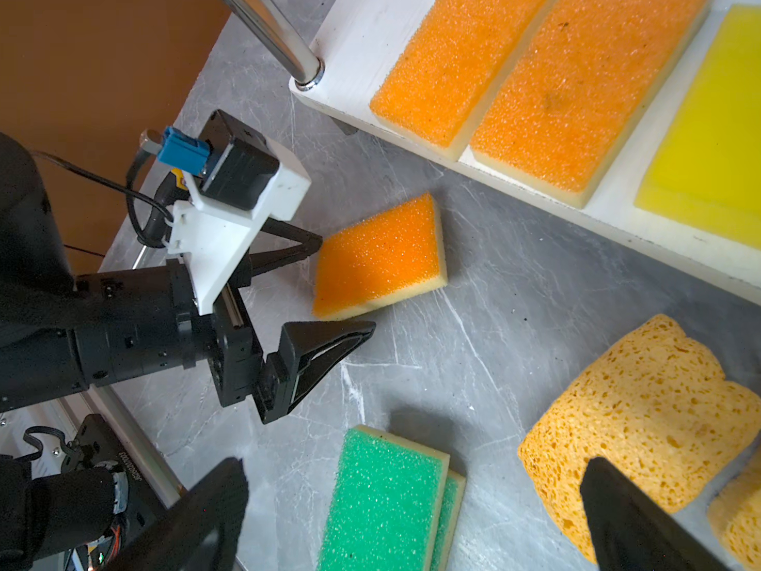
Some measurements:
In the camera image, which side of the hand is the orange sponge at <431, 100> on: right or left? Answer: right
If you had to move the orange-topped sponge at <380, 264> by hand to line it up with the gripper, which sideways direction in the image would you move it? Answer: right
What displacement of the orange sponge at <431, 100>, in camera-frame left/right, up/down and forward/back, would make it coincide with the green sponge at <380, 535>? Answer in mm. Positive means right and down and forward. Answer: (-31, +244, -7)
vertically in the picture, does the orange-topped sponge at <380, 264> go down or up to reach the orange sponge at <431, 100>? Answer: up
